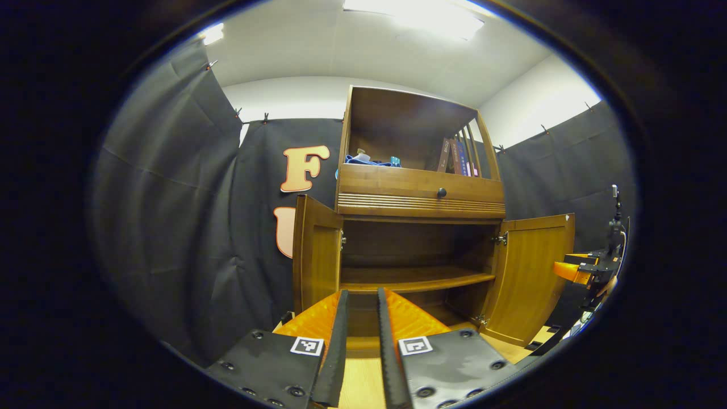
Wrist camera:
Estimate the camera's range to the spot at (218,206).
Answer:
Approximately 0.691 m.
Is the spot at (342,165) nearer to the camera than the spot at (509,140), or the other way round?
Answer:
The spot at (342,165) is closer to the camera.
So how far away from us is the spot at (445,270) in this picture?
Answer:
Close to 0.628 m.
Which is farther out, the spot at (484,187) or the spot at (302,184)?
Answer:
That would be the spot at (302,184).
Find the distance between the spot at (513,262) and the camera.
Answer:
Looks like 0.389 m.
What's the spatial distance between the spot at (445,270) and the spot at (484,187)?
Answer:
Estimated: 0.389 m.
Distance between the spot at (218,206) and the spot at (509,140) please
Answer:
Around 2.665 m, point to point.
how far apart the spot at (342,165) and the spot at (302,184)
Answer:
About 0.507 m apart.
